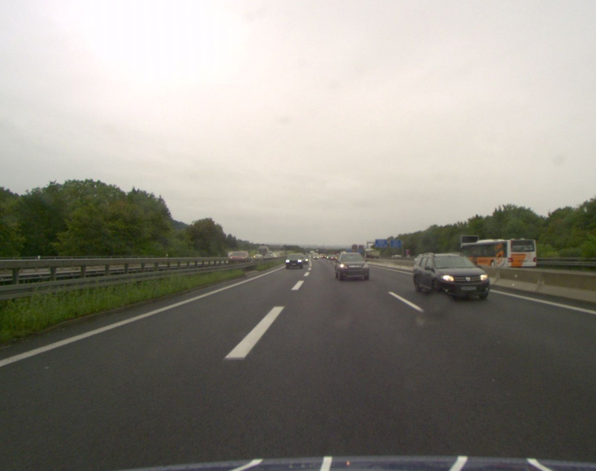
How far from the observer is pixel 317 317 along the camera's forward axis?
10.2 meters

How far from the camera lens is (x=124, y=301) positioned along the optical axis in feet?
43.8

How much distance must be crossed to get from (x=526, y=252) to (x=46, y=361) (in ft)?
110

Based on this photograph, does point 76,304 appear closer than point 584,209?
Yes

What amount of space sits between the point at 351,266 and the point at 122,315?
14.3 metres

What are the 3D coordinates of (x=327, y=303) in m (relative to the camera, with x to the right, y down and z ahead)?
(1.06, 2.30, 13.22)

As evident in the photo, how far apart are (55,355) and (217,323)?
351 cm

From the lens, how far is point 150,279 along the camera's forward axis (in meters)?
16.2

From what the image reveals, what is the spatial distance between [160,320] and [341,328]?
5.19 m

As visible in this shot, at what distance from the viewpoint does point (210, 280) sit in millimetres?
22500

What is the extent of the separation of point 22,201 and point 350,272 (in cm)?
8402

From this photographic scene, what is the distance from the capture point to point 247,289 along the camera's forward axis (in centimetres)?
1971

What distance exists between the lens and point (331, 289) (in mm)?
18457

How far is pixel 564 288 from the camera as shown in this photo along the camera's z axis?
1194cm

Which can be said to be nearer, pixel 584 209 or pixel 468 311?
pixel 468 311

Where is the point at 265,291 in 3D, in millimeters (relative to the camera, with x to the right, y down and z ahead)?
(-1380, 2566, 17961)

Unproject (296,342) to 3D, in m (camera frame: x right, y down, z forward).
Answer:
(0.00, 2.07, 7.56)

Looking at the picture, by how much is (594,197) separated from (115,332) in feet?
294

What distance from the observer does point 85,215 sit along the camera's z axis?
179 ft

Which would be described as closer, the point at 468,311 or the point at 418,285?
the point at 468,311

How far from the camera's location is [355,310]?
11.5 meters

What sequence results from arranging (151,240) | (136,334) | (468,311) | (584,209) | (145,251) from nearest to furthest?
1. (136,334)
2. (468,311)
3. (145,251)
4. (151,240)
5. (584,209)

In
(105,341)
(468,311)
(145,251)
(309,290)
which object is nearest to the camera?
(105,341)
